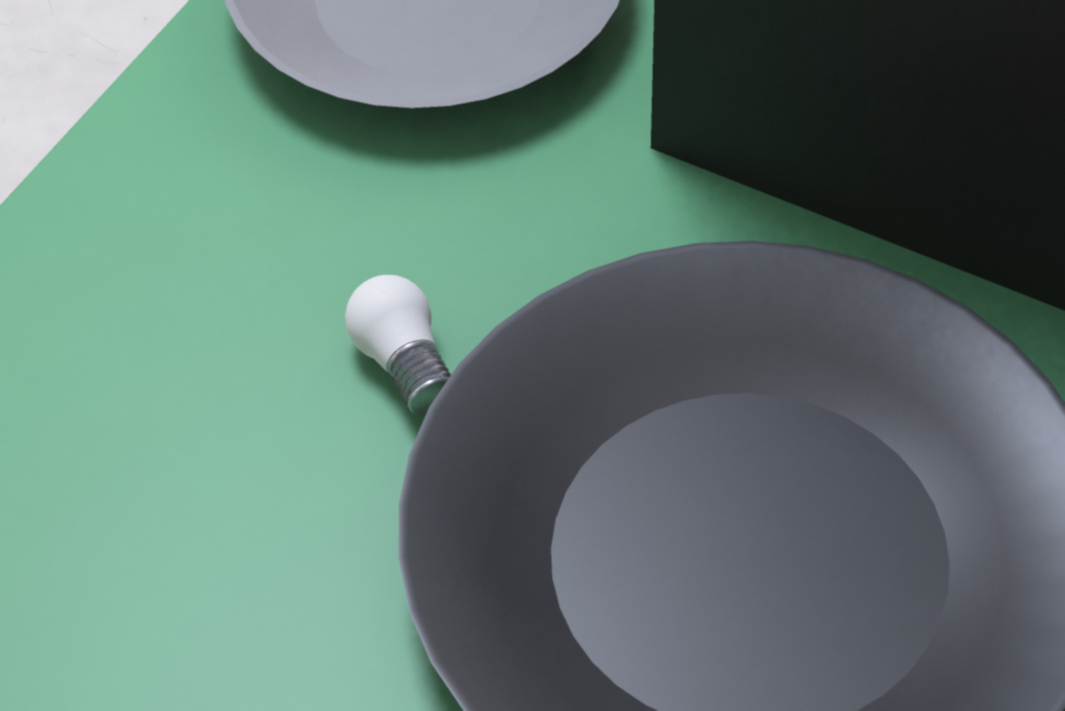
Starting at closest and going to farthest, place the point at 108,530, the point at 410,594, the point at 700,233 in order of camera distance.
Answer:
1. the point at 410,594
2. the point at 108,530
3. the point at 700,233

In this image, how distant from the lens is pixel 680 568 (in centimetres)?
69.8

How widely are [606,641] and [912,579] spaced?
0.304 feet

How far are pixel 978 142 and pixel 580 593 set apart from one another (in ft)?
0.603

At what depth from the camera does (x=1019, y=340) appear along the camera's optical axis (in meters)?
0.750

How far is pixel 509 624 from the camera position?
0.680 meters

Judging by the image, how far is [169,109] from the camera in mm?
817

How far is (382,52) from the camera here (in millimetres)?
825

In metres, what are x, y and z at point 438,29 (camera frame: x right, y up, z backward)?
(-0.033, 0.115, -0.831)

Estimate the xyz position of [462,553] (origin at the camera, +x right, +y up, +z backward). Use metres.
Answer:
(-0.021, -0.058, -0.688)

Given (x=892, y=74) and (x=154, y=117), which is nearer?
(x=892, y=74)

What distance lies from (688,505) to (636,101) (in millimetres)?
169

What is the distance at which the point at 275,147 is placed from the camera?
0.805 m

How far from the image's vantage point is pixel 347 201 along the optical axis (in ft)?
2.594

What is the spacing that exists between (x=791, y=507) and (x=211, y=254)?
21.2 cm

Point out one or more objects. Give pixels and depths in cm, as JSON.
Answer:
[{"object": "bulb", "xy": [398, 337], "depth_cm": 72.8}]

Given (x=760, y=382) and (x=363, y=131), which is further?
(x=363, y=131)

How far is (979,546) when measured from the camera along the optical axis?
0.696 m
